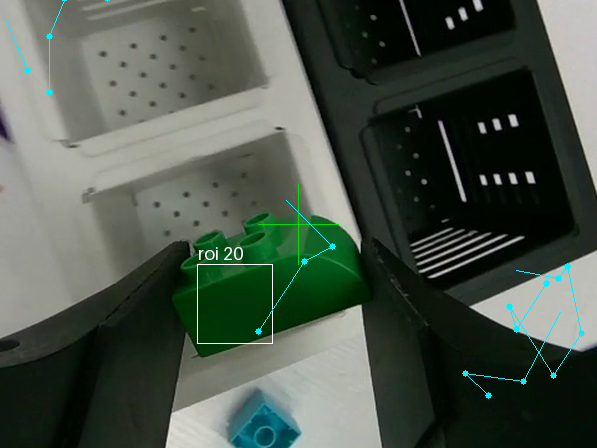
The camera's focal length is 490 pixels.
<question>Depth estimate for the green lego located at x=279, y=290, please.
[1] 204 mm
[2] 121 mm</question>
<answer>[2] 121 mm</answer>
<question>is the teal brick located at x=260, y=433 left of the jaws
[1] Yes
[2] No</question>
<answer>[1] Yes</answer>
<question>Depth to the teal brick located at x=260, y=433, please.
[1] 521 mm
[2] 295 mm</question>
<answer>[2] 295 mm</answer>
